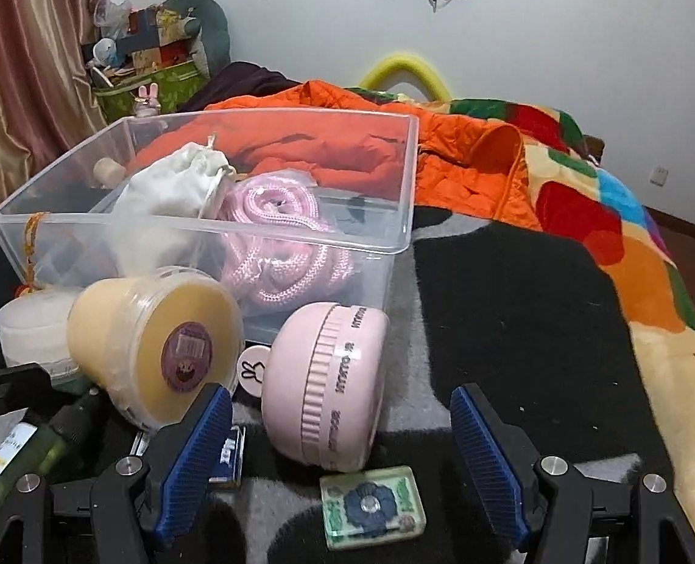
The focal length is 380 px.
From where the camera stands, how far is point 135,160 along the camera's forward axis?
29.2 cm

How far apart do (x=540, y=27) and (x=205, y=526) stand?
69.32 inches

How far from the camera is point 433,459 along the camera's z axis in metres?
0.139

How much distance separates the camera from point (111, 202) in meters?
0.277

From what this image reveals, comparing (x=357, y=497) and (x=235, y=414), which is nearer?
(x=357, y=497)

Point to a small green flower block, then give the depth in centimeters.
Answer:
(376,506), 11.2 centimeters

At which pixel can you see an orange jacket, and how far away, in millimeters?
(467, 165), 512 millimeters

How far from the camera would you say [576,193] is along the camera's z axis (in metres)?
0.491

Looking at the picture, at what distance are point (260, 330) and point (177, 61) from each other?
1.837 metres

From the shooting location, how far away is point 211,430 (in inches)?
3.69

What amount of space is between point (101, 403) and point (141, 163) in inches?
9.25

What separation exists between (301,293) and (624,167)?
190.1cm

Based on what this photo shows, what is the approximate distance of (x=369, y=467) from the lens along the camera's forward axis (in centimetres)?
13.7

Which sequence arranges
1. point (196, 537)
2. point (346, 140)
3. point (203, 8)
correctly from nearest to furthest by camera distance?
point (196, 537) < point (346, 140) < point (203, 8)

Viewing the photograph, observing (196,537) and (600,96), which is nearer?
(196,537)

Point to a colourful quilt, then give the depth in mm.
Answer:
[619, 232], 425 mm

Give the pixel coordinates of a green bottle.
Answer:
[22, 457]

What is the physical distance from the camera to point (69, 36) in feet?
3.964

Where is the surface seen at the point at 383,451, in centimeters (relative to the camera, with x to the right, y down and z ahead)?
(1.5, 6.9, 14.3)

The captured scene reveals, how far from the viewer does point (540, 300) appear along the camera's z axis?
0.680 feet

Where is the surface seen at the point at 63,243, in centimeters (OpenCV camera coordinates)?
(-15.1, -2.2, 15.9)

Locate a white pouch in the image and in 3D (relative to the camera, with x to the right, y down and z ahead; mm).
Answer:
(169, 184), at (-107, -60, 203)

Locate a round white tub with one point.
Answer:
(31, 330)
